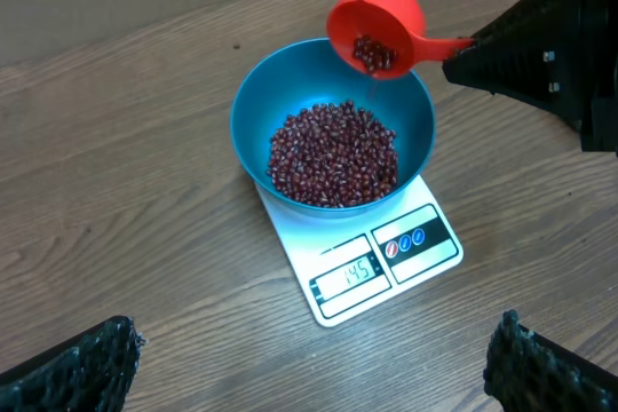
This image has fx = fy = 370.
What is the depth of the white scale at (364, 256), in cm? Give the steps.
Actual size ≈ 15.1 cm
Edges: (289, 258), (430, 192)
Apparent size = √((430 - 289)² + (258 - 192)²) = 156 px
Depth = focal length · actual size / apparent size = 370 · 15.1 / 156 = 35.8 cm
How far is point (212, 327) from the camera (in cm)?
33.9
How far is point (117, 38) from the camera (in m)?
0.477
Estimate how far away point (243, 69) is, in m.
0.456
